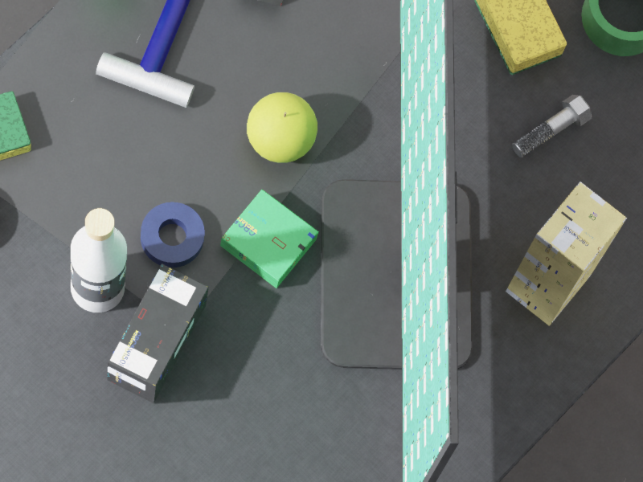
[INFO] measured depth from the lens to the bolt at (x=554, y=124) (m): 3.02
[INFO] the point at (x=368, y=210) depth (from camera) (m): 2.99
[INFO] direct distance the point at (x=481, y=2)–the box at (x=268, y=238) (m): 0.39
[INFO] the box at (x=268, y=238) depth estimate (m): 2.94
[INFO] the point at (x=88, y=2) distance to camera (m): 3.04
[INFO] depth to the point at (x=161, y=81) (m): 2.99
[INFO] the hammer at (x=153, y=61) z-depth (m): 3.00
